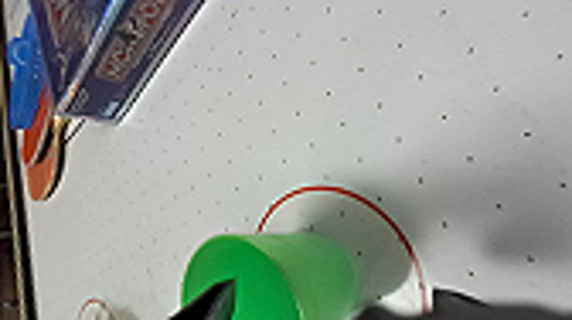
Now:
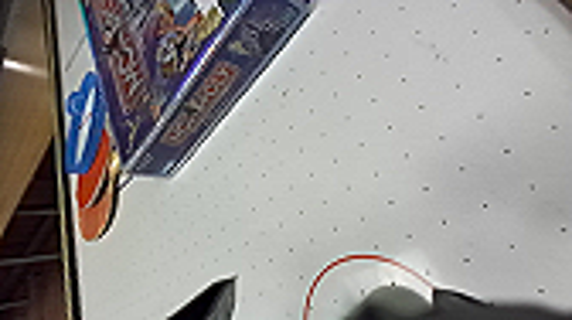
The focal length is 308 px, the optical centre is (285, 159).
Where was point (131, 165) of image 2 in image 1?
[63, 103]
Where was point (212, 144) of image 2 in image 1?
[158, 82]
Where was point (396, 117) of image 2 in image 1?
[352, 27]
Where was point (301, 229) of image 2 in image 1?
[249, 166]
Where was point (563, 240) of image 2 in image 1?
[528, 147]
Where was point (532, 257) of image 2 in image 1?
[493, 170]
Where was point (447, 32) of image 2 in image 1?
out of view
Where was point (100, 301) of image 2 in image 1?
[50, 263]
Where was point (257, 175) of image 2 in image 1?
[202, 111]
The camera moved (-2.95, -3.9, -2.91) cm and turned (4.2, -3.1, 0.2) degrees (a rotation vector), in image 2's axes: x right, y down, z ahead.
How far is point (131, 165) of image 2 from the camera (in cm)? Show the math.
Same point in image 1: (63, 103)
Lens distortion: small
Corrected for the turn = (63, 103) rotated by (-4.2, 3.1, -0.2) degrees = (89, 128)
Shift in x = 89 - 131 = -42 px
Pixels from centre = 89 - 285 = -196 px
Depth = (focal length · move right - pixels from centre · move ahead) / shift = (308 · (-2.95) - (-196) · (-2.91)) / (-42) = (-908.6 - 570.36) / (-42) = -1478.96 / (-42) = 35.2 cm
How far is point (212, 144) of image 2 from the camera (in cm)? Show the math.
Same point in image 1: (158, 82)
Lens distortion: small
Corrected for the turn = (158, 82) rotated by (-4.2, 3.1, -0.2) degrees = (179, 107)
Shift in y = 107 - 144 = -37 px
Pixels from centre = 107 - 159 = -52 px
Depth = (focal length · move down - pixels from centre · move ahead) / shift = (308 · (-3.9) - (-52) · (-2.91)) / (-37) = (-1201.2 - 151.32) / (-37) = -1352.52 / (-37) = 36.6 cm
